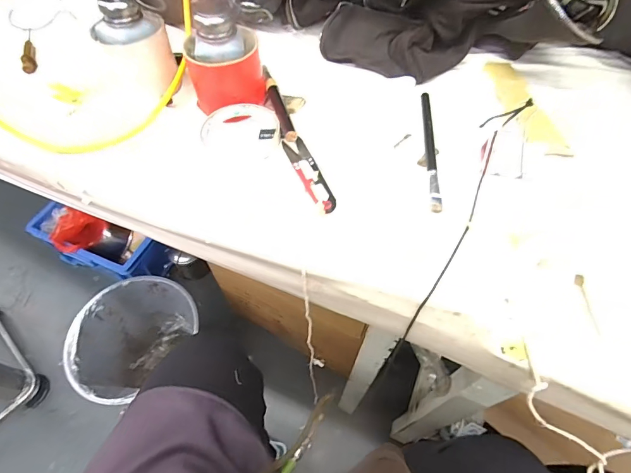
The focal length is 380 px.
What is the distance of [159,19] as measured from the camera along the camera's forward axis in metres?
0.425

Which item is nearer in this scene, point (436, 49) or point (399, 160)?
point (399, 160)

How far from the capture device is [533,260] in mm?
285

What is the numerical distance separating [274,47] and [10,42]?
36.6 centimetres

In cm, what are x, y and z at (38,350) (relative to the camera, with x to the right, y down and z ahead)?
(-83.2, 34.1, 113.3)

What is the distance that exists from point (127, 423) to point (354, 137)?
0.388 metres

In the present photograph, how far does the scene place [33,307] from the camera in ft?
3.850

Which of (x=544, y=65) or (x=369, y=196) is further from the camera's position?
(x=544, y=65)

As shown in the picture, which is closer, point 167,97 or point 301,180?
point 301,180

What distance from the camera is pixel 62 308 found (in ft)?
3.870

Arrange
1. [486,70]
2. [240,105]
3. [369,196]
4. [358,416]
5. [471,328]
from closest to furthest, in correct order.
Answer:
[471,328] → [369,196] → [240,105] → [486,70] → [358,416]

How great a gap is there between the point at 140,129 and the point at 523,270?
1.337ft

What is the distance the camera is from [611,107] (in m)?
0.442

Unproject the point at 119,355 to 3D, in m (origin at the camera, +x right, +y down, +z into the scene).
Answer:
(-0.489, 0.297, 0.941)

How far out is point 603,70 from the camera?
471mm

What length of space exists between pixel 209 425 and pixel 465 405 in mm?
339

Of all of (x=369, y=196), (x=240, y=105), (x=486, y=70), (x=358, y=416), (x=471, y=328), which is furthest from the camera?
(x=358, y=416)

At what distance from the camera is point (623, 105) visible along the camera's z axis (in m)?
0.442

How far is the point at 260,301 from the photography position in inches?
34.71

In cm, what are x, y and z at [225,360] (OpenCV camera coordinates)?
(-21.4, 29.5, 89.8)

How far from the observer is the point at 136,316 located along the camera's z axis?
3.154 feet

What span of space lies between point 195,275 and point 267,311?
0.415 metres

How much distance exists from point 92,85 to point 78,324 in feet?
1.773
